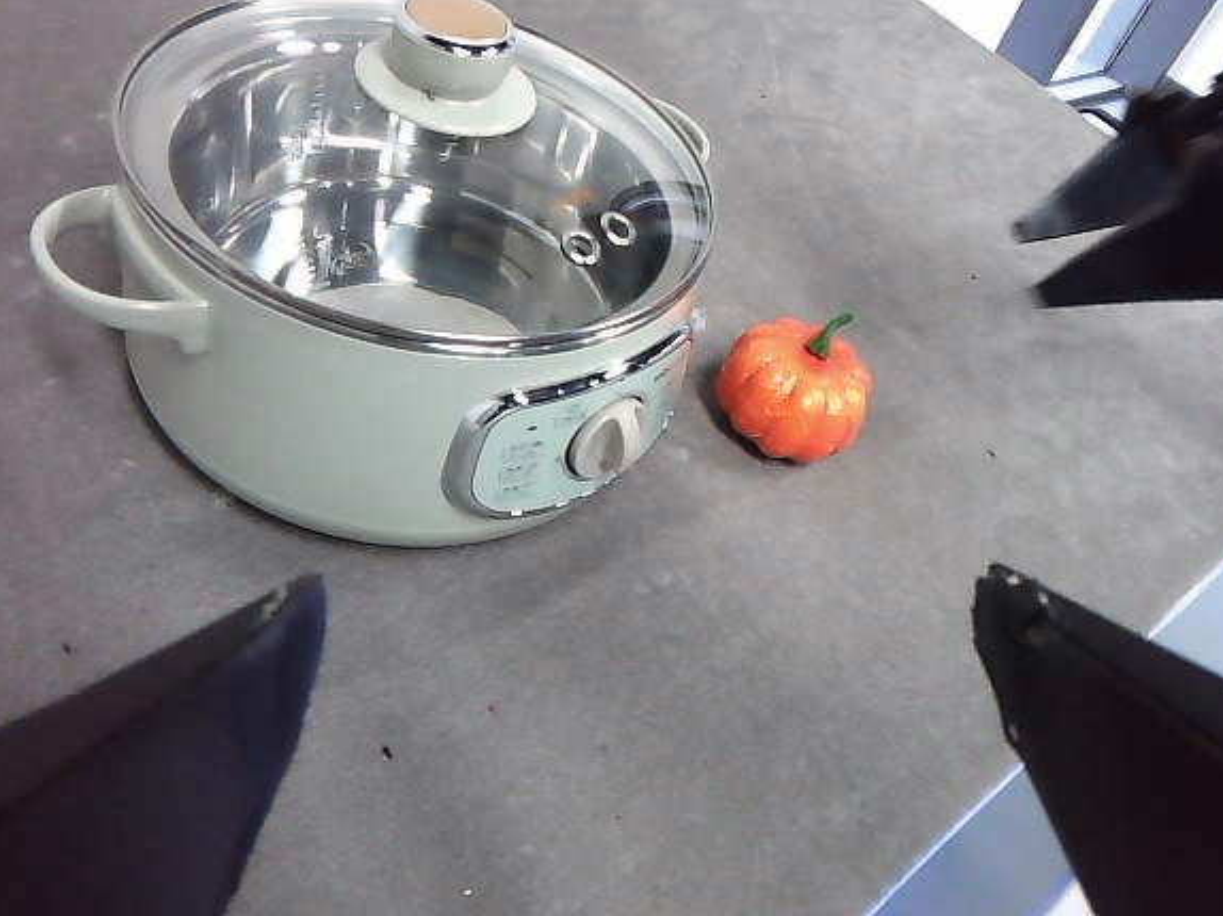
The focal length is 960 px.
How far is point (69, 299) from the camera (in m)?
0.323
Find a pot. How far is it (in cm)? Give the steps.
Pixel: (339, 424)
Edges: (113, 105), (667, 424)
Size in pixels = sqrt((667 - 113)^2 + (424 - 105)^2) = 639 px
True size ≈ 25.2 cm
Distance from the camera = focal length * true size / size in pixels = 960 * 25.2 / 639 = 37.9 cm
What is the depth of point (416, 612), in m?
0.418
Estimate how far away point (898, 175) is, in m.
0.796
